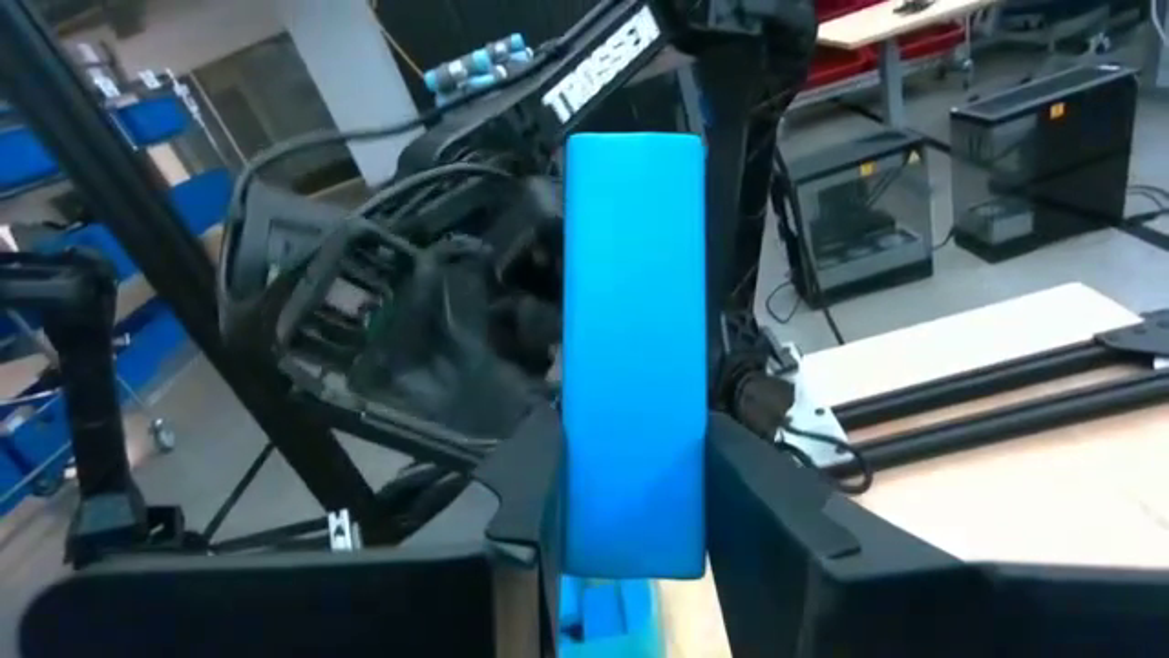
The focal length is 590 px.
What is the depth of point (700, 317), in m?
0.096
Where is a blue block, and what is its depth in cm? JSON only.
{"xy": [634, 212], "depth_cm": 9.7}
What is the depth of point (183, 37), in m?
4.289
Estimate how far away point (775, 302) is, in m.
2.347
